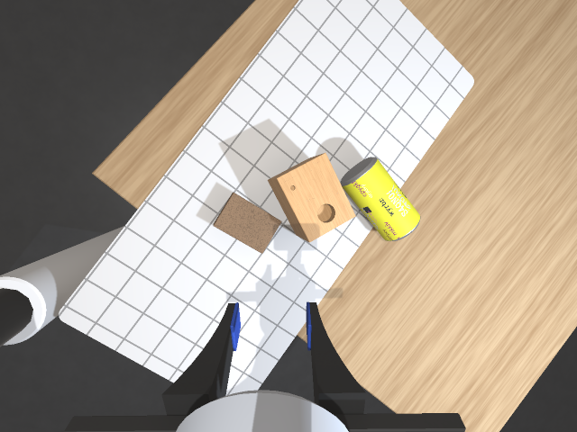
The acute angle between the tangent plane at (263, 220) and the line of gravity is 90°.
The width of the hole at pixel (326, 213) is 26 mm.
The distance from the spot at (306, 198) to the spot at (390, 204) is 131 mm.
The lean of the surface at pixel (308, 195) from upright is 90°.
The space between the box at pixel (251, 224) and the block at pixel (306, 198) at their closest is 13 mm.
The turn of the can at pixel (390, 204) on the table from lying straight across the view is 49°.
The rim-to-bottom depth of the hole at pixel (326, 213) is 15 mm.
